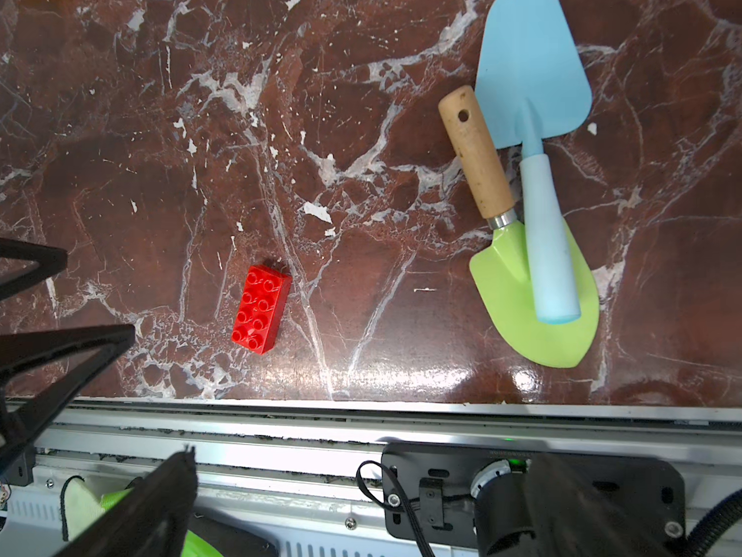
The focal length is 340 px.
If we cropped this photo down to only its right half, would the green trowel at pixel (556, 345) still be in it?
Yes.
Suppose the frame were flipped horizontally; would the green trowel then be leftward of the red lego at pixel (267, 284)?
Yes.
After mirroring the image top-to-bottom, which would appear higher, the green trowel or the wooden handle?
The green trowel.
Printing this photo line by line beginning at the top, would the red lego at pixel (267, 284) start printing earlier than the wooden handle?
No.
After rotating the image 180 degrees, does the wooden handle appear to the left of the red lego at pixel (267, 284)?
Yes.
